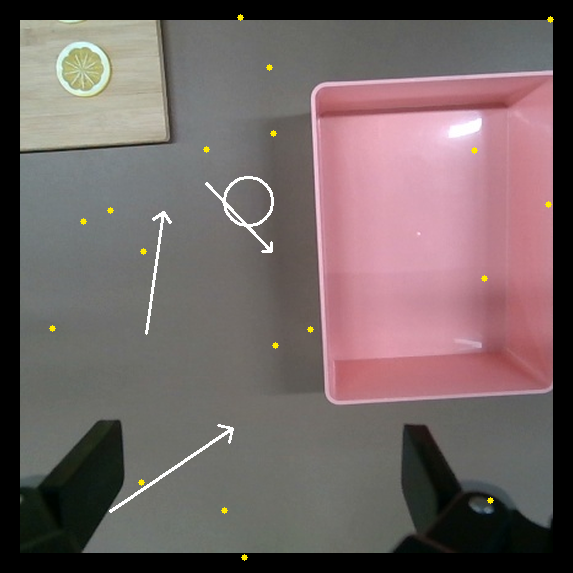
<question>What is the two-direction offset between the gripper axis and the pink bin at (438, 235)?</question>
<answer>180 mm right / 42 mm up.</answer>
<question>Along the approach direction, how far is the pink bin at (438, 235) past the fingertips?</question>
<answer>402 mm.</answer>
